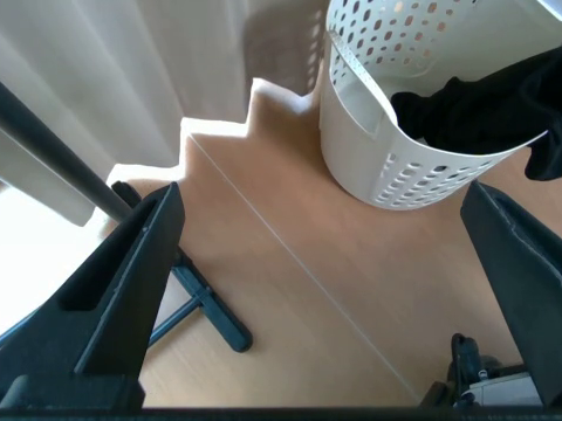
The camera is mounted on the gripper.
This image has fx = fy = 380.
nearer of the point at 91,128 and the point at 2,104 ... the point at 2,104
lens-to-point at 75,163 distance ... 13.5 inches
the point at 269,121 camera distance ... 34.7 inches
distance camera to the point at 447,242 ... 31.3 inches
